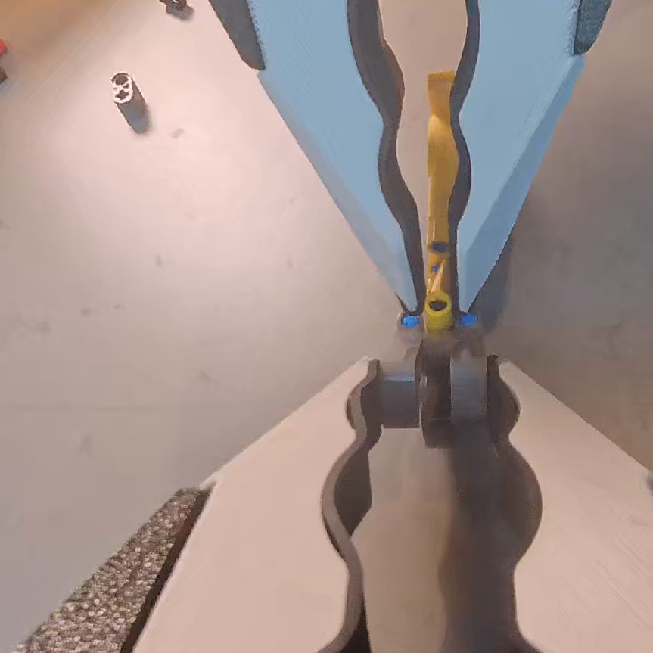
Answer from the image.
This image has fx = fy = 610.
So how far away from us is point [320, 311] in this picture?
7.7 inches.
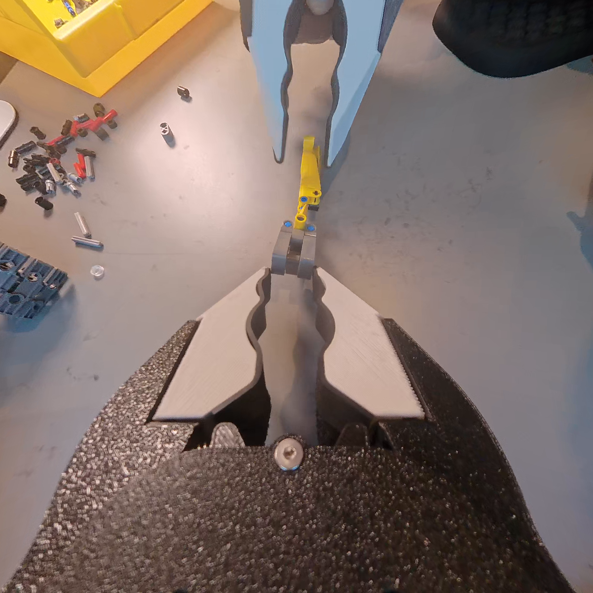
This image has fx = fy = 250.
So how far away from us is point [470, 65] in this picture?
9.3 inches.
